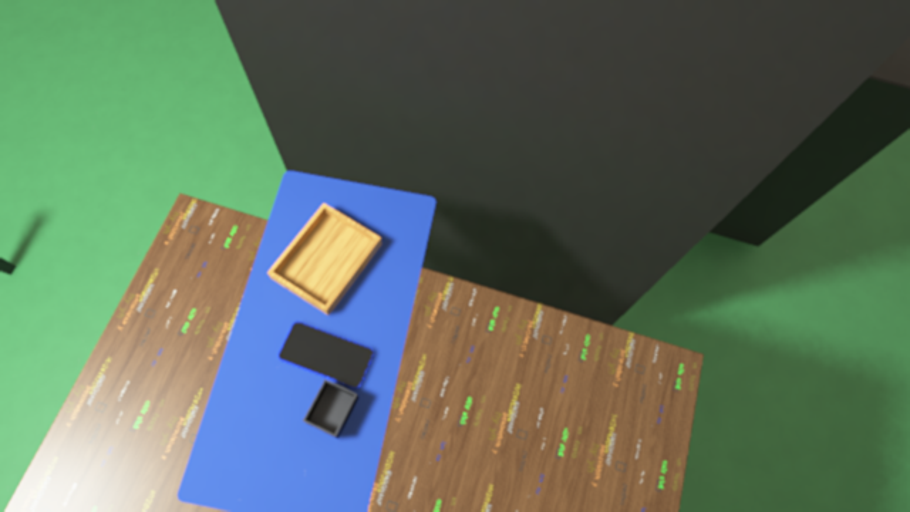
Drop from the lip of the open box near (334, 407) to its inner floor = 3.4 cm
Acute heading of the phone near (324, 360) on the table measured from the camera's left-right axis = 20°
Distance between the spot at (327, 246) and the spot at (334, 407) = 29.1 cm
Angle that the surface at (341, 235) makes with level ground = 0°
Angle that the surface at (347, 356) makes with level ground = 0°
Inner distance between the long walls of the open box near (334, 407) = 5.4 cm
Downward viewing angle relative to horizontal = 68°
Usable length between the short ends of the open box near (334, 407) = 6.8 cm
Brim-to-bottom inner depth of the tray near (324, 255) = 2.3 cm
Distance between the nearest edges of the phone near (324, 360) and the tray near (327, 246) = 2.8 cm
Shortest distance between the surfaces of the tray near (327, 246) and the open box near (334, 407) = 11.9 cm
